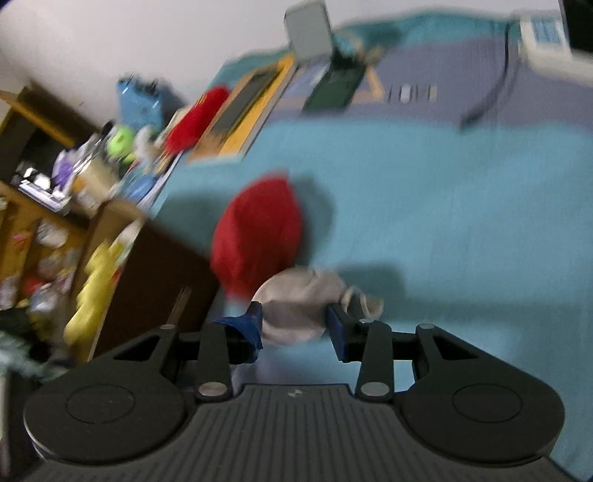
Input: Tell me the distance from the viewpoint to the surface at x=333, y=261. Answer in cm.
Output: 23.0 cm.
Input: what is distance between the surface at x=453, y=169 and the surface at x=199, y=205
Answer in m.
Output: 0.352 m.
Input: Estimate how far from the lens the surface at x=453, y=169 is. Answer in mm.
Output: 195 mm.
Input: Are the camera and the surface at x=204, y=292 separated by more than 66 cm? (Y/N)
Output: N.
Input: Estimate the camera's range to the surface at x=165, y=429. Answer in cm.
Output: 4.1 cm.
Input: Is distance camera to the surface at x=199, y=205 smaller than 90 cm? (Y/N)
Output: Y.
